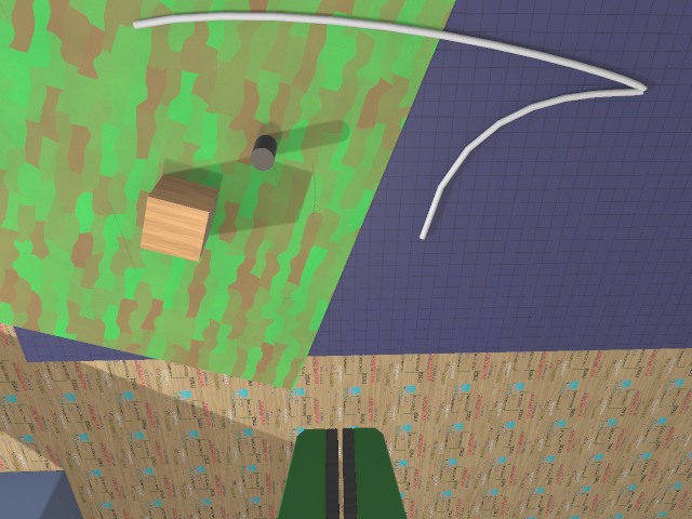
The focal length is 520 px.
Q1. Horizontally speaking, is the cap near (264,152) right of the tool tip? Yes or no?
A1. No.

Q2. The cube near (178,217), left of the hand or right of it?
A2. left

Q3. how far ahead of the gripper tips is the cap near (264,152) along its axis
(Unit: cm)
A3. 25.5

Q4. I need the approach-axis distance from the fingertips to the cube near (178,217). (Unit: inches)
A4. 9.6

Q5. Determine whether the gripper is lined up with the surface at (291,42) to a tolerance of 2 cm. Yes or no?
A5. No.

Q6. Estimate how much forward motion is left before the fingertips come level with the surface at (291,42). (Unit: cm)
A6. 28.4

